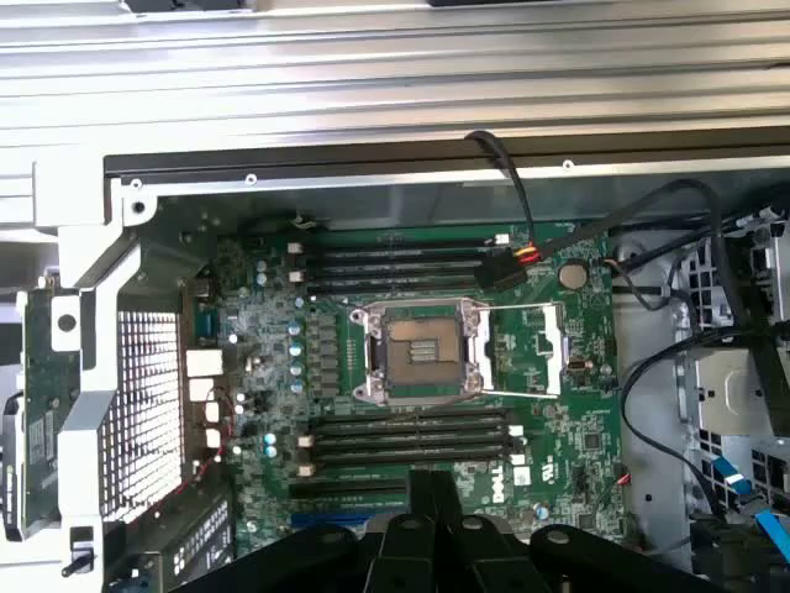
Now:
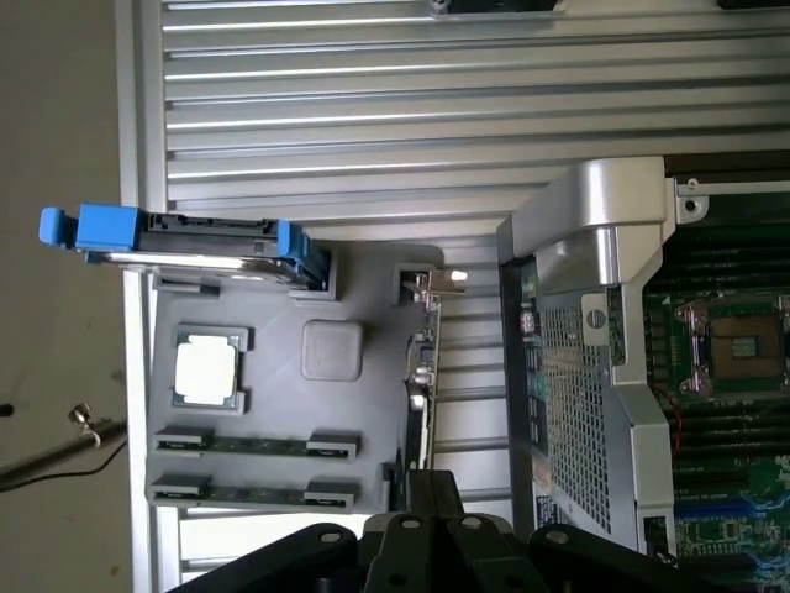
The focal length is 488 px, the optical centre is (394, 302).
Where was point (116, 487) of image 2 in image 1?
hidden
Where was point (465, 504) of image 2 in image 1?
hidden
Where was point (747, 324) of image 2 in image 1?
[427, 327]
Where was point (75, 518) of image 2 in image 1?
out of view
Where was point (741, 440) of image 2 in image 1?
[417, 447]
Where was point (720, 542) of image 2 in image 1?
hidden
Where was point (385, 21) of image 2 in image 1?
[83, 20]
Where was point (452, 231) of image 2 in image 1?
hidden
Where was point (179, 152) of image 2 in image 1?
out of view
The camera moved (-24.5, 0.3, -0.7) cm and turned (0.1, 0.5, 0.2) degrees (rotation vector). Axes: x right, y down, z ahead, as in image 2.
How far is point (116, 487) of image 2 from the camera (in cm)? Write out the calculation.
Match in image 1: hidden, so can't triangulate
Depth ≈ 122.1 cm
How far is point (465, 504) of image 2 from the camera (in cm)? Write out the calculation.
Match in image 1: hidden, so can't triangulate
Depth ≈ 37.6 cm
